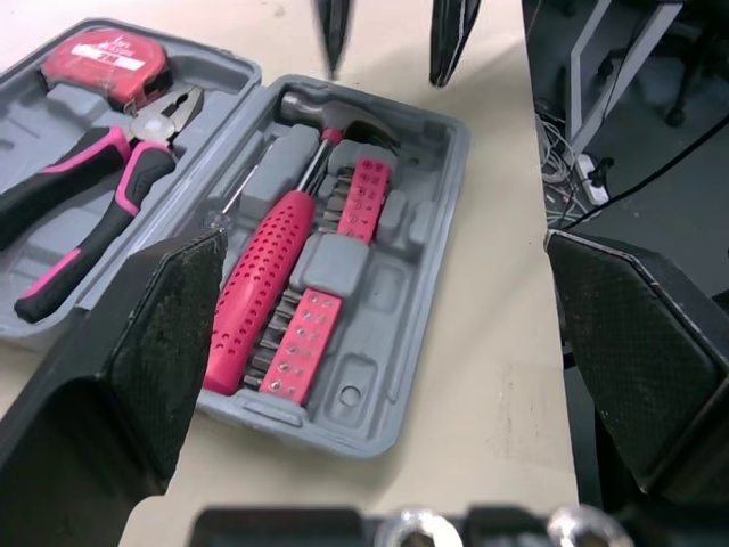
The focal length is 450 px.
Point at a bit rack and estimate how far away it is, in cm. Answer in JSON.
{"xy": [299, 343], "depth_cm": 17.0}
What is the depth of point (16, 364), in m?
0.179
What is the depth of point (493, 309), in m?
0.220
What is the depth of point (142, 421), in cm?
6.1
